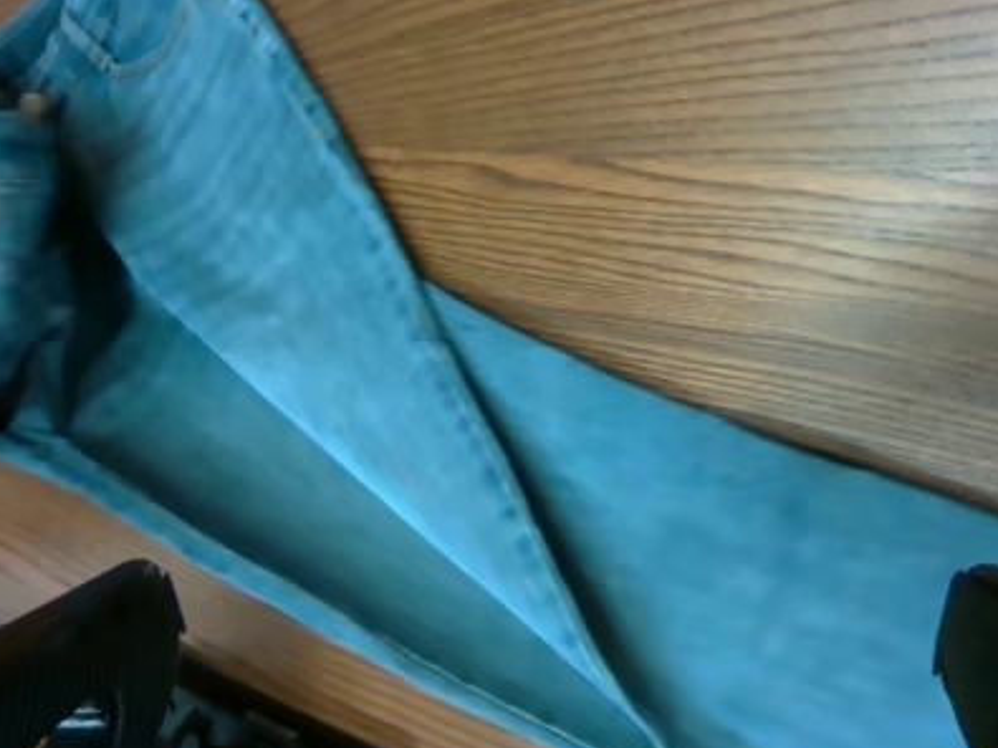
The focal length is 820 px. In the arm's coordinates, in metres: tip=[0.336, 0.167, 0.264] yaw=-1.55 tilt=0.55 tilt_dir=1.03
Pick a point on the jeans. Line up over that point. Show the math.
Jeans: pixel (643, 579)
Going straight down, the gripper lands at: (872, 307)
Offset right in the picture: about -0.097 m
Offset up in the picture: about -0.141 m
Picture right, in the arm's axes = (cos(yaw), sin(yaw)) = (cos(-1.55), sin(-1.55)) = (0.021, -1.000)
Picture up, in the arm's axes = (-sin(yaw), cos(yaw)) = (1.000, 0.021)
Move = offset right * picture right + offset up * picture up = -0.097 * (0.021, -1.000) + (-0.141) * (1.000, 0.021) = (-0.143, 0.094) m
Target = tip + move = (0.336, 0.167) + (-0.143, 0.094) = (0.193, 0.261) m
Length of the move = sqrt((-0.143)^2 + 0.094^2) = 0.171 m
Already lined up (within 0.02 m)? 0.171 >= 0.02, so no
